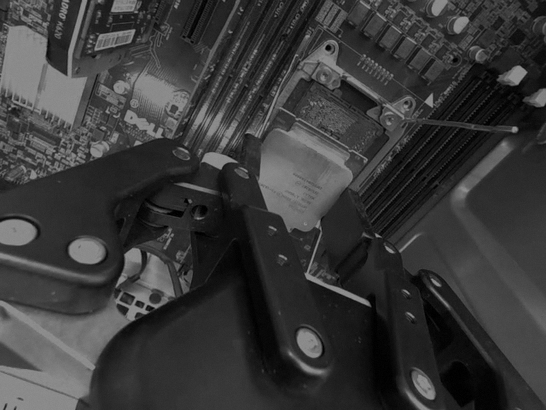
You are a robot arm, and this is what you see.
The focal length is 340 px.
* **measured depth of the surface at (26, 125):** 0.217 meters
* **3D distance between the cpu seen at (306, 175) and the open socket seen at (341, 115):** 0.072 meters
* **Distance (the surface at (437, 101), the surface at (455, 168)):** 0.045 meters
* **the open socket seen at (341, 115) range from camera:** 0.200 meters
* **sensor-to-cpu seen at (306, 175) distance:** 0.146 meters
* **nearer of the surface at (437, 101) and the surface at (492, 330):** the surface at (492, 330)
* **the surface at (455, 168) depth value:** 0.210 meters
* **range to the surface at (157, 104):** 0.206 meters
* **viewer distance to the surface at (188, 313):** 0.062 meters
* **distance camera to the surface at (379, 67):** 0.188 meters
